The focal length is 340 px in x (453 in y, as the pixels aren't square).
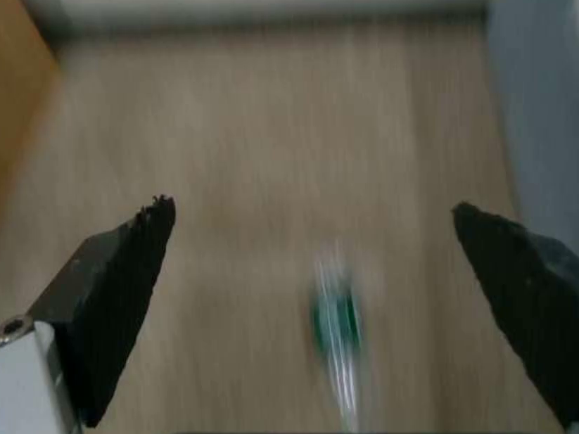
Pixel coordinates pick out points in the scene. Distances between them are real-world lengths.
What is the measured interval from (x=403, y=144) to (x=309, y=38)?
259 mm

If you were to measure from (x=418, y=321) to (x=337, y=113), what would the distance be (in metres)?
0.292

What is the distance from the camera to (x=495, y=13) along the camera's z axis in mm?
573

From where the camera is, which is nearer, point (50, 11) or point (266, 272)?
point (266, 272)

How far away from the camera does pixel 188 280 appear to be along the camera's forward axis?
1.612 feet

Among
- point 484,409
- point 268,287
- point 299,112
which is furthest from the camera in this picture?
point 299,112

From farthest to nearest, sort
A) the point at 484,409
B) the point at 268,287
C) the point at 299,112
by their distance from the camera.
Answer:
the point at 299,112, the point at 268,287, the point at 484,409

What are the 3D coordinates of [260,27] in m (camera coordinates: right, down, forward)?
(-0.059, -0.288, 0.692)

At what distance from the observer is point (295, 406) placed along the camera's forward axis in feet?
1.350

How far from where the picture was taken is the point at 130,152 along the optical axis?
1.959 feet

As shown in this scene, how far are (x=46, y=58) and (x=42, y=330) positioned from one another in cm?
75.6

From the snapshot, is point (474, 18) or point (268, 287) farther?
point (474, 18)

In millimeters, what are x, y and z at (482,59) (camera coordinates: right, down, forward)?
(344, -211, 611)

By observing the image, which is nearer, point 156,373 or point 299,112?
point 156,373

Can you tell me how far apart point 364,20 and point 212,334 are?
51.9 centimetres

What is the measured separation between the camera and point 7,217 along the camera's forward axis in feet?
1.853

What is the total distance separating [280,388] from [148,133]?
1.344 ft

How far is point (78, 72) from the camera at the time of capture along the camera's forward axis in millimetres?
696

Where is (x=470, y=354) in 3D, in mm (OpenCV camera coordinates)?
(219, 125, 418)

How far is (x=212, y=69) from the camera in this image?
663 millimetres

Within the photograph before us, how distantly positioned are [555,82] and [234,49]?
52.4 centimetres

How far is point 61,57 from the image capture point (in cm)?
69.7

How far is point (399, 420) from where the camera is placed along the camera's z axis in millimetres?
396
